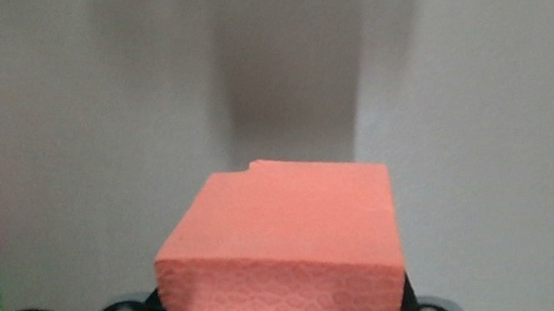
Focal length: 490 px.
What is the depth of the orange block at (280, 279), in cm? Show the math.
Real size ≈ 5.8 cm
Edges: (158, 279), (403, 279)
Apparent size = 403 − 158 = 245 px
Depth = focal length × real size / apparent size = 490 × 5.8 / 245 = 11.6 cm
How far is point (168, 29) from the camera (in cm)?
22.4
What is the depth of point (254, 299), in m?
0.114
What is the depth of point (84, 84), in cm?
23.0
